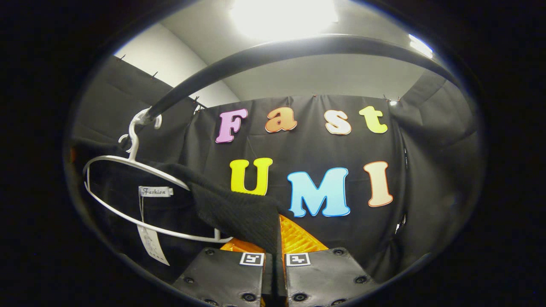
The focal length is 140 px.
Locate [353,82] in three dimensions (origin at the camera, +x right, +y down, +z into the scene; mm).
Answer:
(1371, -1462, 1730)

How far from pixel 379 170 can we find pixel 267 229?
0.764 m

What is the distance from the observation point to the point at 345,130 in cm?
77.5

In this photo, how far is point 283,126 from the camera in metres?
0.903

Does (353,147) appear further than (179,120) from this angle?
No

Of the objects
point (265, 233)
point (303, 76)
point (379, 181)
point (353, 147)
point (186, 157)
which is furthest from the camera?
point (303, 76)

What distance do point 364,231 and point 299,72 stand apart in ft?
7.908

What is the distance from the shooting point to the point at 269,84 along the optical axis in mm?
2175

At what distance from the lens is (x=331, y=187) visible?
64.6 cm

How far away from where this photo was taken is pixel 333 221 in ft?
1.863

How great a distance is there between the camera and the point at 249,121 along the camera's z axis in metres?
0.979

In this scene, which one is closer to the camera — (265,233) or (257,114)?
(265,233)

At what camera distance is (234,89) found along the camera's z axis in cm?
232.8

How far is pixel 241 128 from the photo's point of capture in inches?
37.88

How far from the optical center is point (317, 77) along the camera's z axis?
6.117ft

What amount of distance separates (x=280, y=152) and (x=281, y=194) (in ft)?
0.930

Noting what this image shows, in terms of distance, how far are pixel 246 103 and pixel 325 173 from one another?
900 mm

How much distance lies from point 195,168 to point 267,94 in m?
2.229

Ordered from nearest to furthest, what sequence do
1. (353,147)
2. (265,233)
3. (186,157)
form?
(265,233) < (353,147) < (186,157)

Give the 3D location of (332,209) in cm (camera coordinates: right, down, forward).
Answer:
(29.3, 30.0, 59.5)

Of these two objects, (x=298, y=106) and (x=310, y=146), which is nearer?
(x=310, y=146)

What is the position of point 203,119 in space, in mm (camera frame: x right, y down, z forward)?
(-633, -382, 1059)

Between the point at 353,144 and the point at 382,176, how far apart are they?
0.914 feet
